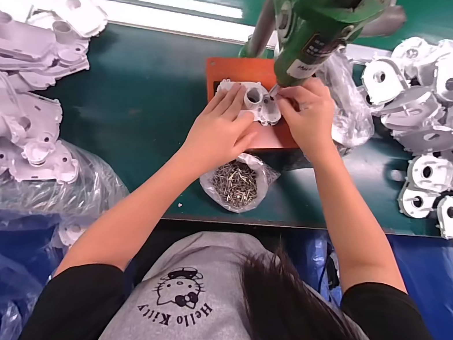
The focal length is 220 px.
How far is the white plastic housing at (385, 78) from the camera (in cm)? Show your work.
Edges: (371, 60), (392, 99)
Actual size ≈ 8.8 cm
Size in pixels = √((392 − 371)² + (99 − 60)²) = 44 px
Distance = focal length × actual size / size in pixels = 220 × 8.8 / 44 = 44.0 cm
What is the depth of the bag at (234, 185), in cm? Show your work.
Edges: (206, 173), (255, 208)
Actual size ≈ 10.4 cm
Size in pixels = √((255 − 206)² + (208 − 173)²) = 60 px
Distance = focal length × actual size / size in pixels = 220 × 10.4 / 60 = 38.1 cm
